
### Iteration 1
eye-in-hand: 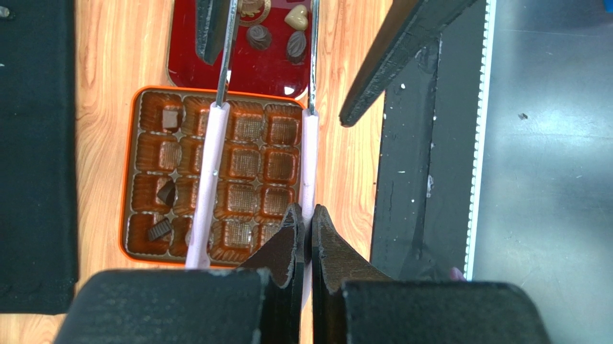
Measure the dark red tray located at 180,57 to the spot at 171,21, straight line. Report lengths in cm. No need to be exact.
5
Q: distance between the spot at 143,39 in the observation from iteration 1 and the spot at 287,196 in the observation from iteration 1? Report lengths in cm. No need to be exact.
26
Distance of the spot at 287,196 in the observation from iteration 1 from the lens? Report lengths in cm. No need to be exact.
37

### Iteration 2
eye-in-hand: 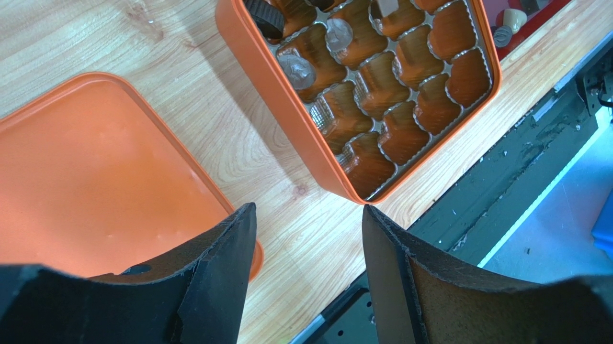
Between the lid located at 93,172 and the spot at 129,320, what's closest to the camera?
spot at 129,320
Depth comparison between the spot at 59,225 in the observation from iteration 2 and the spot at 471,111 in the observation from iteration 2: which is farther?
spot at 471,111 in the observation from iteration 2
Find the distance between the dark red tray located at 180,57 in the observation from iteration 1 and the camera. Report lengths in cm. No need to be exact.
37
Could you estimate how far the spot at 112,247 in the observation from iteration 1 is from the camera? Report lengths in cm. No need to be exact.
37
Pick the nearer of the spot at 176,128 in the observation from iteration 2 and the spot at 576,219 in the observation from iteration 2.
spot at 176,128 in the observation from iteration 2
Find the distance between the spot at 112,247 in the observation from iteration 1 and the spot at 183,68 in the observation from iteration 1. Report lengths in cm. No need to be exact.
23
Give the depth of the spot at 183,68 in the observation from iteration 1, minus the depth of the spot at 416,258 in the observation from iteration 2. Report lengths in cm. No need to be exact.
29
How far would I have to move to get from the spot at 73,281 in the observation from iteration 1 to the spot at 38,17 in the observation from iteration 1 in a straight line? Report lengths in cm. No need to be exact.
31
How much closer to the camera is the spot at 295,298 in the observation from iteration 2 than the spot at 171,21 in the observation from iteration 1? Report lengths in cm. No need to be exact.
8
